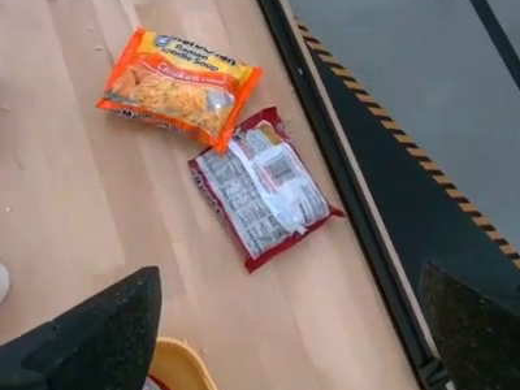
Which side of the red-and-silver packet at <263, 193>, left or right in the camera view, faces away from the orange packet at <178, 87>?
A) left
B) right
B
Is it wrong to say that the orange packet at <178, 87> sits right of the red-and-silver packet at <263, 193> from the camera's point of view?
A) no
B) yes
B
